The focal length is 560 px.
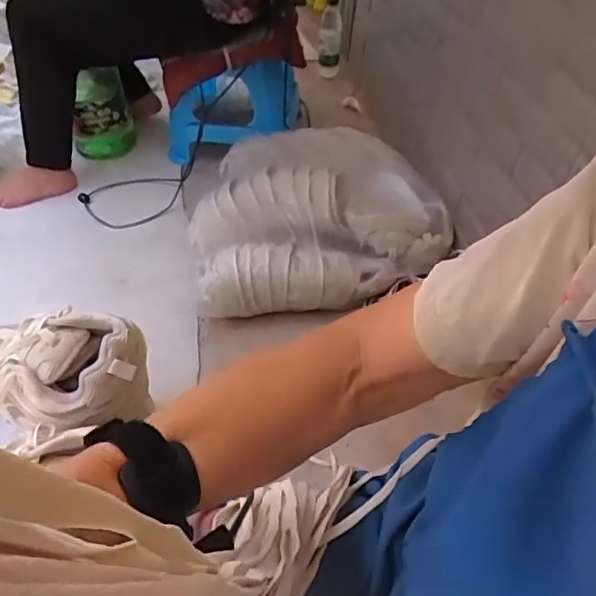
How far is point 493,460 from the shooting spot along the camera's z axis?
0.943 ft

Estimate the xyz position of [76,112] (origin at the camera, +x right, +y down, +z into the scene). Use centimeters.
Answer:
(-55.2, -46.3, 140.3)

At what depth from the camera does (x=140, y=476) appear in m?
0.250

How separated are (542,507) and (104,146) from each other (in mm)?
1547

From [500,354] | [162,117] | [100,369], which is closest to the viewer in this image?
[500,354]

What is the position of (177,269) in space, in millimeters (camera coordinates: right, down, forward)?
(-259, -61, 1211)

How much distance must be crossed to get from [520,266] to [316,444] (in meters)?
0.156

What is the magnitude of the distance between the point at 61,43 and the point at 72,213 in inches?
14.71

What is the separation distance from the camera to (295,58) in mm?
1353

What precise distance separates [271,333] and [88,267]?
464mm

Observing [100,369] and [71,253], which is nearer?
[100,369]

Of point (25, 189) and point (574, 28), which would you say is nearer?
point (574, 28)

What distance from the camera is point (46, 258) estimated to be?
1264mm

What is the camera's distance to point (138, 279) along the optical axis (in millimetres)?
1242

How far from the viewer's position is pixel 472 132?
108.3cm

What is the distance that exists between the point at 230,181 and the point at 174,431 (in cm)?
101.7

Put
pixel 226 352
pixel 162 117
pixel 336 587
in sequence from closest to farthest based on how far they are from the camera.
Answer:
pixel 336 587
pixel 226 352
pixel 162 117

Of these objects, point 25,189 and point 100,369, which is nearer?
point 100,369

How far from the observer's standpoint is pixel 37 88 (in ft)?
4.158

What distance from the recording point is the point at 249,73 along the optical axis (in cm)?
140.4

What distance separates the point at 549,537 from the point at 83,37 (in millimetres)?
1300

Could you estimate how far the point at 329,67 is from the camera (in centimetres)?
188.3

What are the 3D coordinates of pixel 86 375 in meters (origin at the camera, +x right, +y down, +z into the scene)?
(-0.219, 0.080, 0.582)
